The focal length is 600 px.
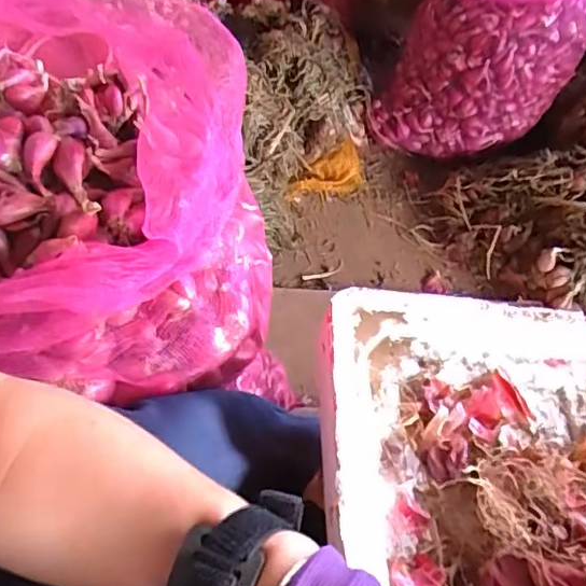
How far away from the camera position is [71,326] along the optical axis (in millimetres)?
389

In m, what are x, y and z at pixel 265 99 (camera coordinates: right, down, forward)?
(-0.052, -0.362, 1.097)

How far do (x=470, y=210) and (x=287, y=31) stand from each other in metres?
0.546

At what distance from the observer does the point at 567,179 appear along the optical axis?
1085 millimetres

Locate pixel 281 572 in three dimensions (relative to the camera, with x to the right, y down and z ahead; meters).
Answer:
(-0.005, 0.114, 0.257)

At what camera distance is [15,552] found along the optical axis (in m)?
0.300

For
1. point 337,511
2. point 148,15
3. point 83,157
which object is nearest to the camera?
point 337,511

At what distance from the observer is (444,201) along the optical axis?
1.140 meters

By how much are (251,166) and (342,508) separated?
76.5 cm

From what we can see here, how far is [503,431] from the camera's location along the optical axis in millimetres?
428

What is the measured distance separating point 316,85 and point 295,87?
4.0cm

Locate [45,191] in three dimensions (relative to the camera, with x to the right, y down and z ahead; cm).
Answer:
(-17.9, -7.4, 43.3)

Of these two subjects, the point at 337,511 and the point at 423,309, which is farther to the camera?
the point at 423,309

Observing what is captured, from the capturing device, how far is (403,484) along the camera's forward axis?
15.80 inches

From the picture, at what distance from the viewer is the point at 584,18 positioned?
1.029m

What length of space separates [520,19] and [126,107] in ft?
2.700

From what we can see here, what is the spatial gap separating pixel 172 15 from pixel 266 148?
1.026ft

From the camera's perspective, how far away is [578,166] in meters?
1.087

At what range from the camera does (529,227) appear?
3.573ft

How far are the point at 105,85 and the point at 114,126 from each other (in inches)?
1.38

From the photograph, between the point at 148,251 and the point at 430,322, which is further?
the point at 430,322

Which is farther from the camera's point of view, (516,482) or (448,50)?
(448,50)

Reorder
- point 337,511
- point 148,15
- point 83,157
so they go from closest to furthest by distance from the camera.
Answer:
point 337,511, point 83,157, point 148,15
